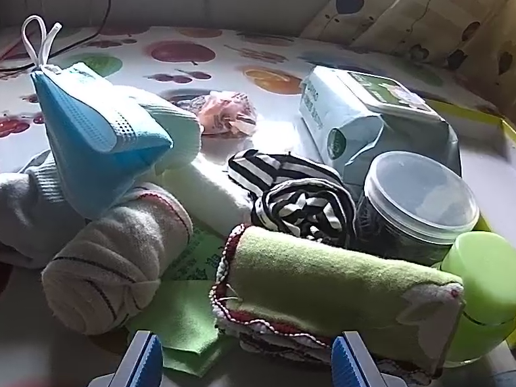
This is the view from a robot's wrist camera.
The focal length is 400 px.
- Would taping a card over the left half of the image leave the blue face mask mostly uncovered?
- No.
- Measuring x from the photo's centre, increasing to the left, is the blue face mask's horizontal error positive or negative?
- Positive.
